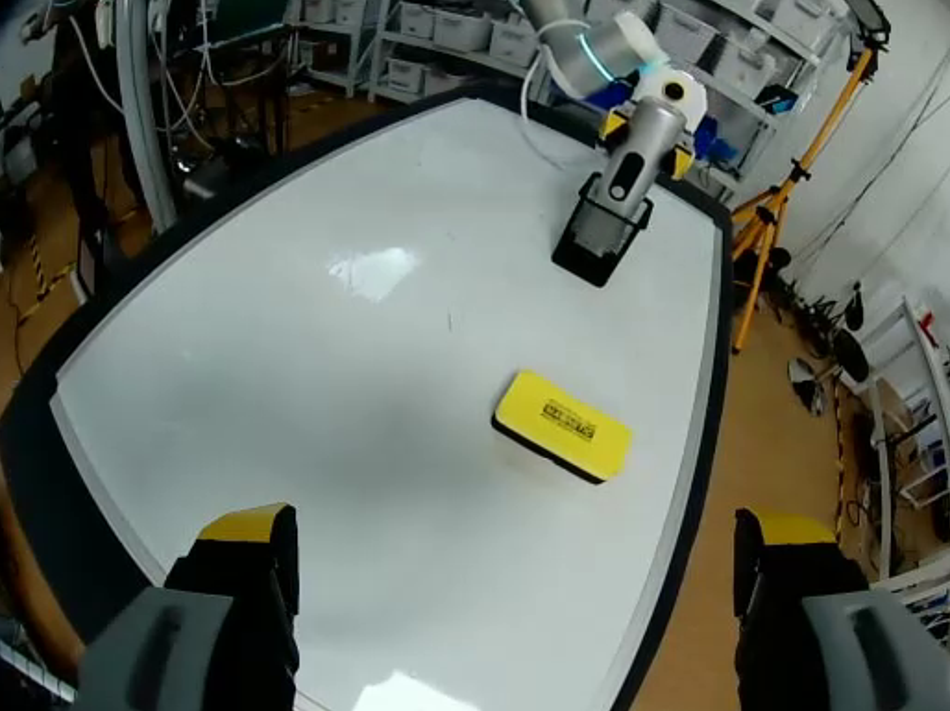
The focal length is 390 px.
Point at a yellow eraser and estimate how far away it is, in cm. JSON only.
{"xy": [536, 414], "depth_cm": 30.2}
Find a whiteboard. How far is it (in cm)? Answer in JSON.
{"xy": [318, 359], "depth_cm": 29.9}
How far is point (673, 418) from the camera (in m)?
0.366
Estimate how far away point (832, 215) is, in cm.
174.0
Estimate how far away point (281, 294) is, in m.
0.324
